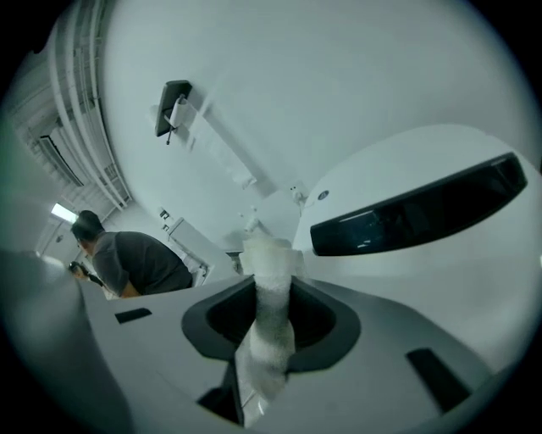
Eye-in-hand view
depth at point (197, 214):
1081 millimetres
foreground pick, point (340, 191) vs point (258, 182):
point (340, 191)
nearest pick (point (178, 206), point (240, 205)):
point (240, 205)
